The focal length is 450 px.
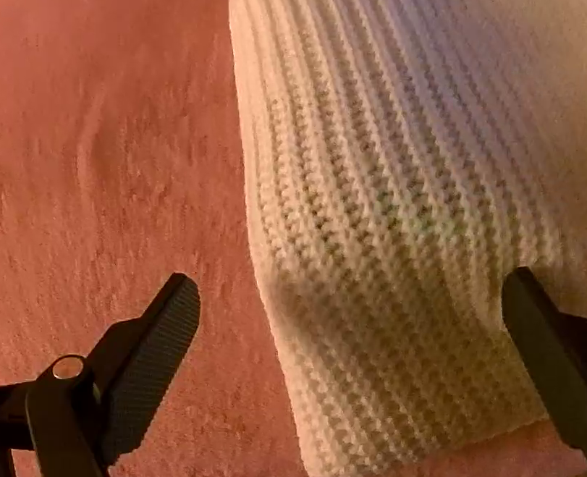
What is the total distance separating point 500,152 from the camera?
0.132 metres

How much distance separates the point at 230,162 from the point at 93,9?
0.162 m

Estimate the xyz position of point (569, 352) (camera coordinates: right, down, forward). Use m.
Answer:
(0.054, 0.026, 0.076)

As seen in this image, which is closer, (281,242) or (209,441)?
(281,242)

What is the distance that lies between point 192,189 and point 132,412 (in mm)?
133

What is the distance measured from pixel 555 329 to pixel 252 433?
0.408ft

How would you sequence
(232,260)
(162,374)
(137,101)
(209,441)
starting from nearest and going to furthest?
1. (162,374)
2. (209,441)
3. (232,260)
4. (137,101)

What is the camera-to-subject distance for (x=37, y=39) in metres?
0.242

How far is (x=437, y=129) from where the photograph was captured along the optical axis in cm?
13.3

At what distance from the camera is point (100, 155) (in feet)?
0.686

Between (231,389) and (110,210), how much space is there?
3.86 inches

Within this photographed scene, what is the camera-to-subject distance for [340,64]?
0.142 meters

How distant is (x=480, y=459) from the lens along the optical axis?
0.158 metres

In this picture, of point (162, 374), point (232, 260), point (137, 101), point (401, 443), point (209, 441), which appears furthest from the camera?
point (137, 101)

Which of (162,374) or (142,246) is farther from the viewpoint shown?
(142,246)

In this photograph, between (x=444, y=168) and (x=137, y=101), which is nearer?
(x=444, y=168)

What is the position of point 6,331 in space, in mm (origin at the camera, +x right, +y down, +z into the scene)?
(-138, 51, 180)

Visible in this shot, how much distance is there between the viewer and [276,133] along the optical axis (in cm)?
14.3

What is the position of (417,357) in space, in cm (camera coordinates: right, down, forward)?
(3.6, 3.6, 12.5)

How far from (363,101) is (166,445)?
0.153 metres

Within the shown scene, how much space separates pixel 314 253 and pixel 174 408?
9.7cm

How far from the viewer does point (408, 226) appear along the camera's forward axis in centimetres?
12.5

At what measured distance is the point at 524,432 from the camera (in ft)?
0.523
